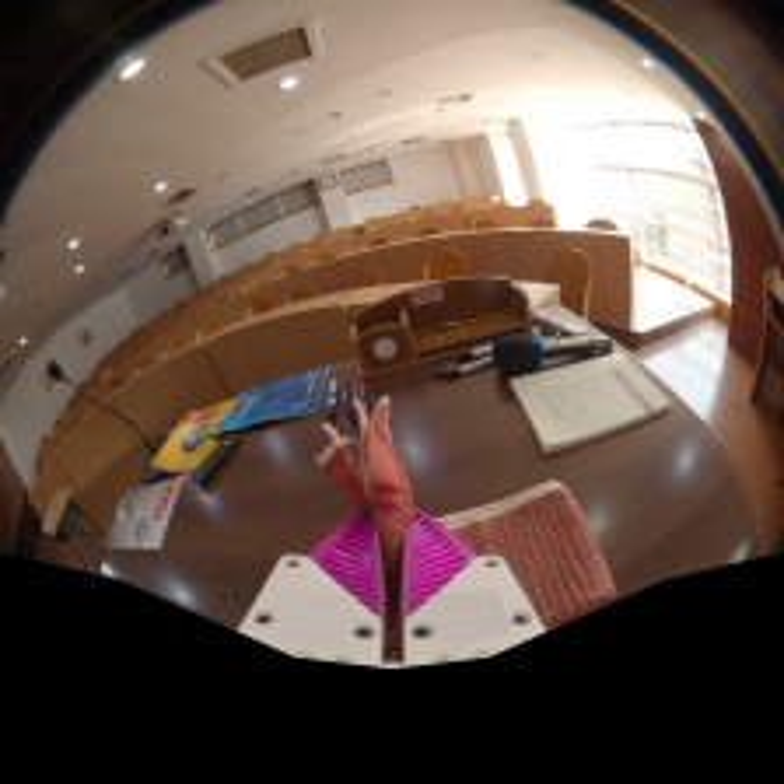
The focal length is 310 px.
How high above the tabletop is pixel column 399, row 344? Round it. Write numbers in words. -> Six centimetres.
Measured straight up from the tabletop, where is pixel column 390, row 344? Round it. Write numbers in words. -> Six centimetres.
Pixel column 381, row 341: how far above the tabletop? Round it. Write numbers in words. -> Seven centimetres.
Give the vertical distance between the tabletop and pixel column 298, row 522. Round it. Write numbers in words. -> Zero centimetres.
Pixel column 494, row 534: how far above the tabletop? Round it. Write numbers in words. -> Three centimetres.
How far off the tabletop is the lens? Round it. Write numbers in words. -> Thirty-three centimetres.
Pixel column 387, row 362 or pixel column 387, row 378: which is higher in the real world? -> Pixel column 387, row 362.
